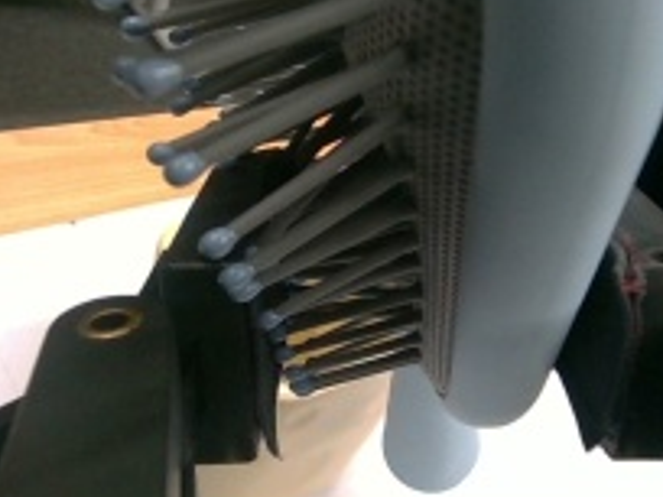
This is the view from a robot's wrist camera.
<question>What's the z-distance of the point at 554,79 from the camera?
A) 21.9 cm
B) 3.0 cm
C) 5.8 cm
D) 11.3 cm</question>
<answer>C</answer>
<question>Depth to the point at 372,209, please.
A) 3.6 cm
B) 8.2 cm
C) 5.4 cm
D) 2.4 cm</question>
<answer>B</answer>
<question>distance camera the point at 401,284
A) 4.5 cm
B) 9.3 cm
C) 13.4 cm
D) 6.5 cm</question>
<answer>B</answer>
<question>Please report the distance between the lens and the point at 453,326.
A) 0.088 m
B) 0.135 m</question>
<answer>A</answer>
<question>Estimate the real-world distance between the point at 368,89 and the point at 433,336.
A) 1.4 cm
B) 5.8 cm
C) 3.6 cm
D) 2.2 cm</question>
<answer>C</answer>
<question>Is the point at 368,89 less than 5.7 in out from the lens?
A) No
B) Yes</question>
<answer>B</answer>
